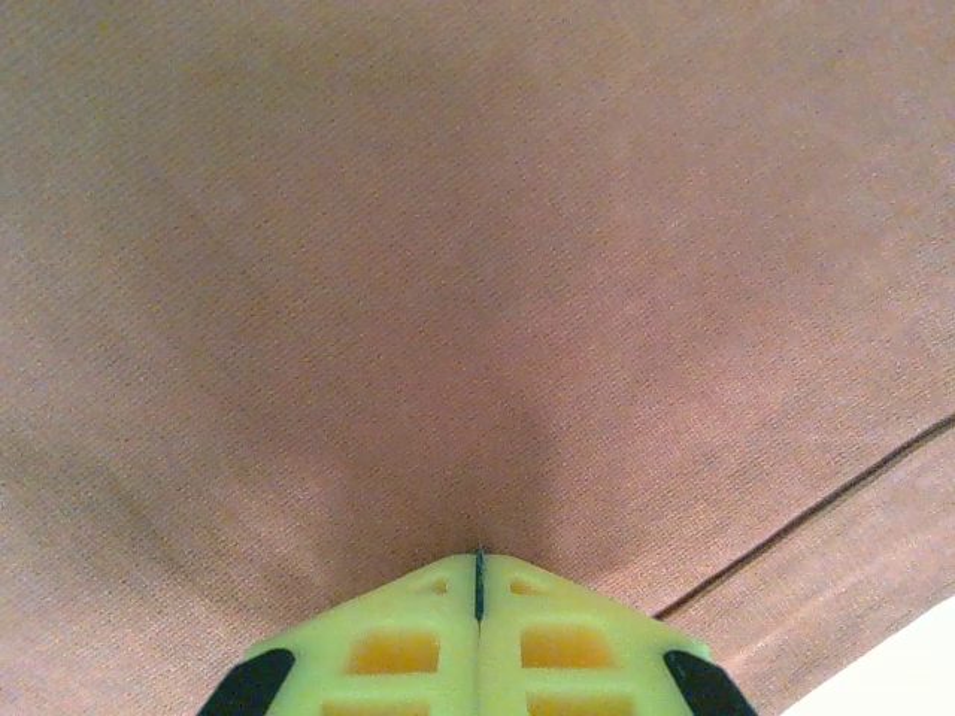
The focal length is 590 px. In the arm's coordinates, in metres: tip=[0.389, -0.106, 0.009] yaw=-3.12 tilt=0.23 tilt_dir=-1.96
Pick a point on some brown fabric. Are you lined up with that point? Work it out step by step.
Brown fabric: at (448, 269)
Spot straight below the gripper: (479, 574)
Gap right in the image: about -0.004 m
Gap up in the image: about 0.050 m
Image right, in the arm's axes = (cos(yaw), sin(yaw)) = (cos(-3.12), sin(-3.12)) = (-1.000, -0.022)
Image up, in the arm's axes = (-sin(yaw), cos(yaw)) = (0.022, -1.000)
Move = gap right * image right + gap up * image up = -0.004 * (-1.000, -0.022) + 0.050 * (0.022, -1.000) = (0.005, -0.050) m
Target = tip + move = (0.389, -0.106) + (0.005, -0.050) = (0.394, -0.156) m
Length of the move = sqrt(0.005^2 + (-0.050)^2) = 0.050 m
Lined up (within 0.02 m)? 0.050 >= 0.02, so no
